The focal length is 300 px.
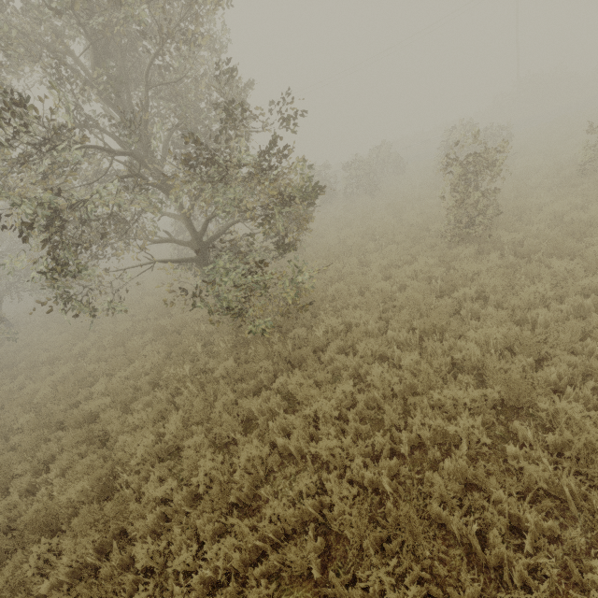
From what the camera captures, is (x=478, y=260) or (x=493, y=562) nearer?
(x=493, y=562)

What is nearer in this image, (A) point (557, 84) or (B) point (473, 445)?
(B) point (473, 445)

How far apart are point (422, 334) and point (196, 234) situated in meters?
7.01

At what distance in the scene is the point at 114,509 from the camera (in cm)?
486

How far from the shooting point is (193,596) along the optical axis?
12.0 ft

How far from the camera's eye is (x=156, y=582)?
4164mm

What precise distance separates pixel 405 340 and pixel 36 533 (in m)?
7.57

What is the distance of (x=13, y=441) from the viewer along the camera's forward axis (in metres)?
7.86

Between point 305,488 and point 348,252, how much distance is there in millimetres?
9993

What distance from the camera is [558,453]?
396cm

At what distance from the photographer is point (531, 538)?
3.21 m

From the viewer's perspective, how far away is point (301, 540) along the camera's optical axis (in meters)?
3.80

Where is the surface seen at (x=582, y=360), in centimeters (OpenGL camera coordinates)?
(468, -101, -493)

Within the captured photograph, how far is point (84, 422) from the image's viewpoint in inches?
304

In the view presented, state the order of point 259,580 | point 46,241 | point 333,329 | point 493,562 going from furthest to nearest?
point 333,329 > point 46,241 > point 259,580 > point 493,562

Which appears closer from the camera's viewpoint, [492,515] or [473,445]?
[492,515]

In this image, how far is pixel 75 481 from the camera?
548 cm

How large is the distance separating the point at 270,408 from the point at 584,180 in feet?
42.1

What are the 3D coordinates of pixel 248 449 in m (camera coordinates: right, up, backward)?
(-0.83, -2.46, -4.87)

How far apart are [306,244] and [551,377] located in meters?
11.3

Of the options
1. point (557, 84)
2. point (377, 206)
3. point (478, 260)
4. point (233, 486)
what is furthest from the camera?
point (557, 84)

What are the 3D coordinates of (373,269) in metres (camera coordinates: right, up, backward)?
(2.42, 0.96, -9.76)

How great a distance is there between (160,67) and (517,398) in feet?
33.3
